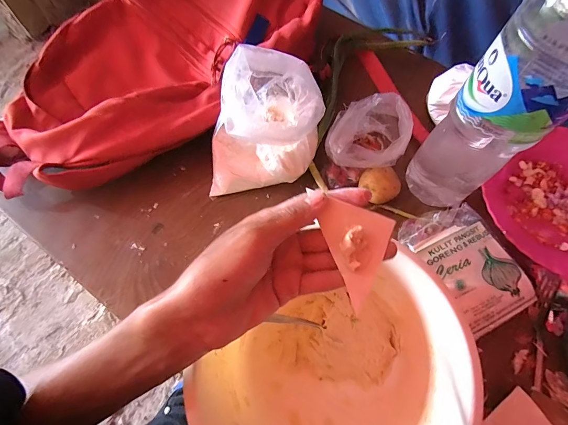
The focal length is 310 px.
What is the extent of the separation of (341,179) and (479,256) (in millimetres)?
189

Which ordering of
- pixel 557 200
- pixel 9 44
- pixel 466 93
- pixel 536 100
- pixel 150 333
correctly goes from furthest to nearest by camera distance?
pixel 9 44, pixel 557 200, pixel 466 93, pixel 536 100, pixel 150 333

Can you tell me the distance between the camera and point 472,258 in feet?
1.16

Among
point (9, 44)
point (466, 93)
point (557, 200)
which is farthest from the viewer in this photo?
point (9, 44)

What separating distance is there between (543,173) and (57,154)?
0.65 m

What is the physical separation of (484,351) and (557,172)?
28.1 centimetres

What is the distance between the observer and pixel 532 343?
0.36m

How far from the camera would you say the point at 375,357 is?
0.34 meters

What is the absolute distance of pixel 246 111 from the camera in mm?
368

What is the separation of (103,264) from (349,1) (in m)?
0.84

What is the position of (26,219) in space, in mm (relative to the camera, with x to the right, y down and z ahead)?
(-340, 9, 415)

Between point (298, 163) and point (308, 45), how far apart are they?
9.12 inches

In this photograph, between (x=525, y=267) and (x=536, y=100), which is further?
(x=525, y=267)

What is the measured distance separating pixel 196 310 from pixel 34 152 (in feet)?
1.17

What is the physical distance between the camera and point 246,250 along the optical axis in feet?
0.64

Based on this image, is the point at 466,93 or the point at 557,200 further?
the point at 557,200

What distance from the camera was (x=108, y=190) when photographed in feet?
1.41

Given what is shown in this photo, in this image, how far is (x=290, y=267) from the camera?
234mm

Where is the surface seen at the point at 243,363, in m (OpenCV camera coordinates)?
(-0.045, 0.166, 0.343)

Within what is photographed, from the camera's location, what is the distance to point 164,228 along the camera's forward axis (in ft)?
1.37

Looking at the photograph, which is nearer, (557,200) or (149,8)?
(557,200)

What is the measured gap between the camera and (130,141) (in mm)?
377

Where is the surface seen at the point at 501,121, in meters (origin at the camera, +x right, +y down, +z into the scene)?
(0.186, -0.078, 0.268)
